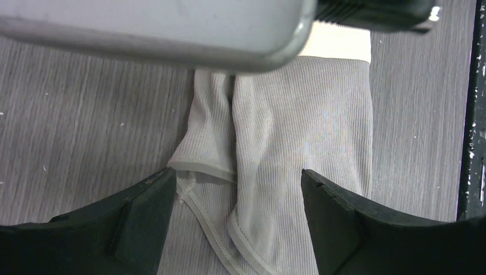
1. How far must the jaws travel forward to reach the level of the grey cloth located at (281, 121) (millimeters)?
Something like 54 mm.
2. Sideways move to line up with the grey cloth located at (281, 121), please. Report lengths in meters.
0.033 m right, more or less.
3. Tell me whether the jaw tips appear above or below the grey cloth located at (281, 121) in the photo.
The jaw tips appear below the grey cloth located at (281, 121) in the photo.
